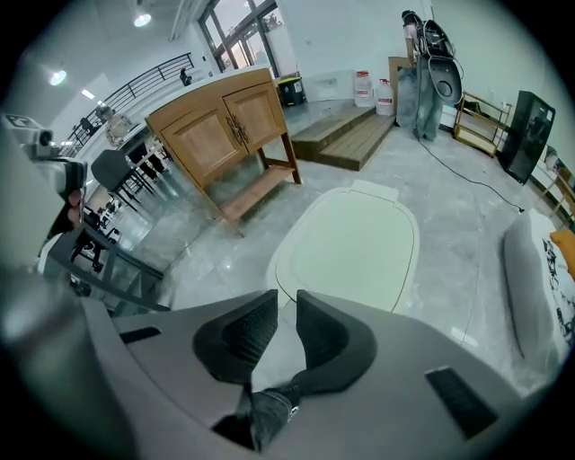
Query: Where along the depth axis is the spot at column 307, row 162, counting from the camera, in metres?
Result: 1.160 metres
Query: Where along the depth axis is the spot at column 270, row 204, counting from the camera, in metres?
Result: 0.951 metres
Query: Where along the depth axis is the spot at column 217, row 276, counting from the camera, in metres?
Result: 0.726 metres
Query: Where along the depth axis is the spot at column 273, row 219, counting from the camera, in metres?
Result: 0.857 metres
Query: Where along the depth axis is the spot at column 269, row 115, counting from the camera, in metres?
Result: 0.570 metres
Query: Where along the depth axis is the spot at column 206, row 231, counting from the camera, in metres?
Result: 0.984 metres
